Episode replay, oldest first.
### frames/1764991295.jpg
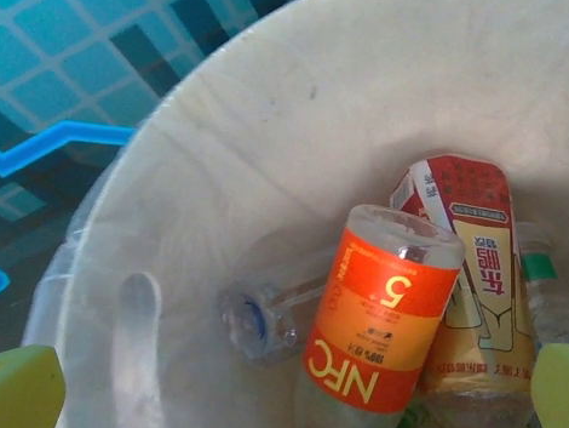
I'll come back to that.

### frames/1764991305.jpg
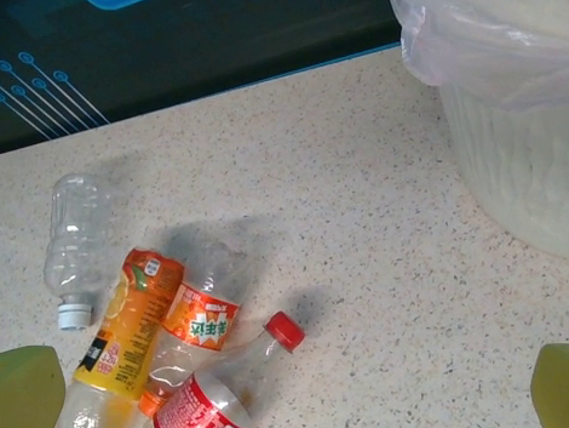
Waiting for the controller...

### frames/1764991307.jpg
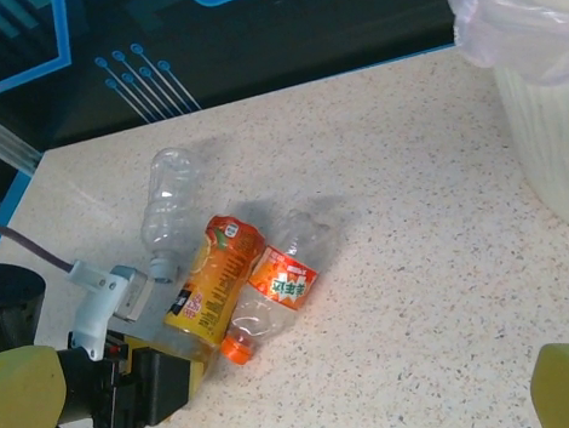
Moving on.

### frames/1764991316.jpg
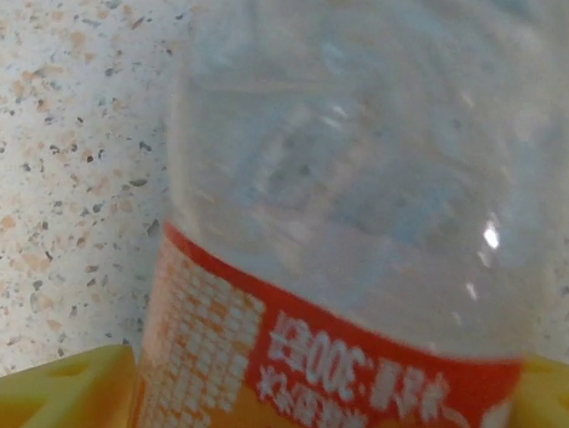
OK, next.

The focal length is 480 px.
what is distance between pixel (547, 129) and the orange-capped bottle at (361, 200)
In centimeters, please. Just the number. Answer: 4.3
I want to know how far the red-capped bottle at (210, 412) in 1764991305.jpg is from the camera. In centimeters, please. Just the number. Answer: 34.6
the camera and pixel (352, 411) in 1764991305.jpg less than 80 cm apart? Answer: yes
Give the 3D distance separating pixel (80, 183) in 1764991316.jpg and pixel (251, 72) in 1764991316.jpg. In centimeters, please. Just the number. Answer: 5.0
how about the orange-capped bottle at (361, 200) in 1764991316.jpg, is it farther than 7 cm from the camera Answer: yes
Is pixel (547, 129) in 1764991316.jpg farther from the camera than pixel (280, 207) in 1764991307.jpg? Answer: no
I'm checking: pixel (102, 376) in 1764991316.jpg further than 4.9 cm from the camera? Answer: yes
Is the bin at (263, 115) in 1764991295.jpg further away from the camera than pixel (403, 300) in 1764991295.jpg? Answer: yes
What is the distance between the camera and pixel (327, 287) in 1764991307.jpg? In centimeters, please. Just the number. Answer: 47.0
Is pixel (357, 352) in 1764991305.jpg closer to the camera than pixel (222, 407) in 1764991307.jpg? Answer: yes
